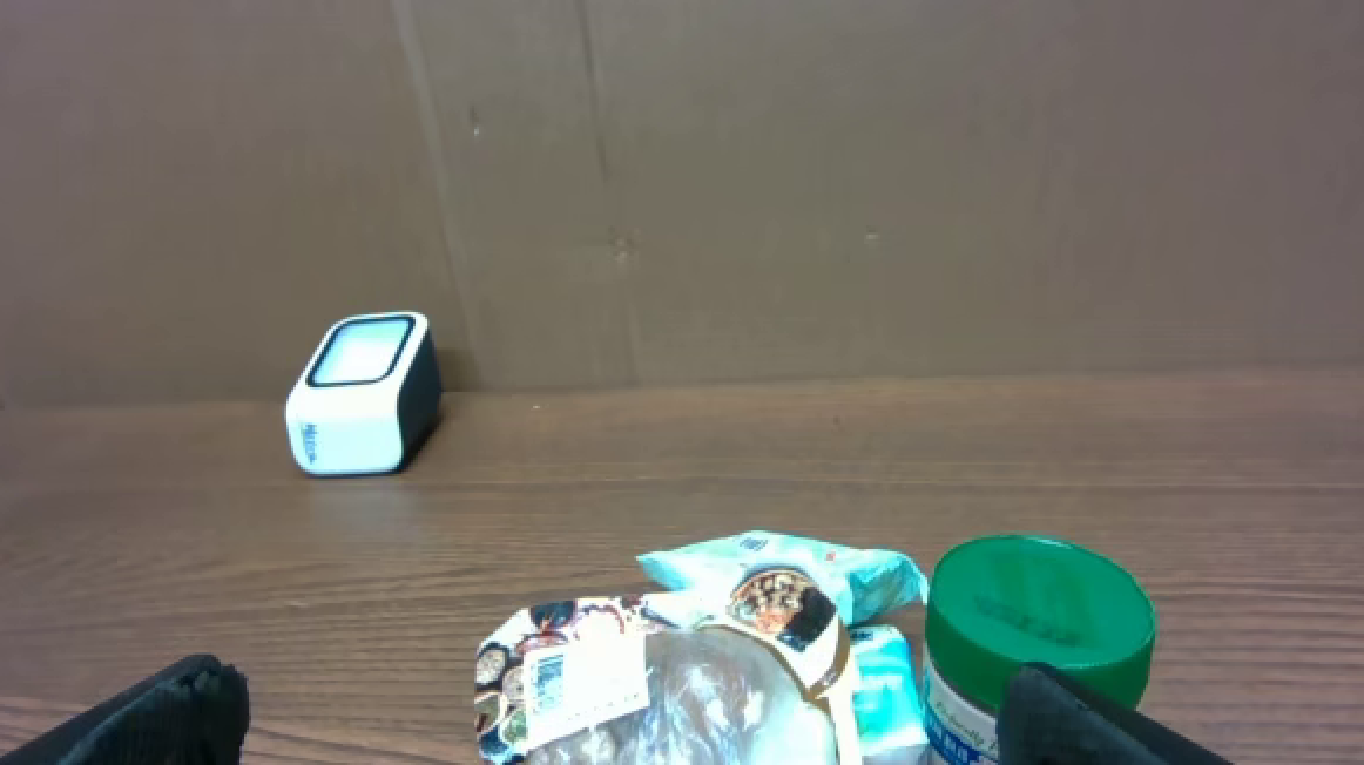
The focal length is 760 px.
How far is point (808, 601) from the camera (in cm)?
29.3
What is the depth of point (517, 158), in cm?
59.8
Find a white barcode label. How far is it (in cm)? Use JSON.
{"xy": [578, 684], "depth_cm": 27.7}
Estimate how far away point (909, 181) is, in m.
0.54
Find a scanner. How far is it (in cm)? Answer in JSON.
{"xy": [365, 390], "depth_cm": 55.7}
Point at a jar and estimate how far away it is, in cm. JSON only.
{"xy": [1038, 601], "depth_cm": 24.2}
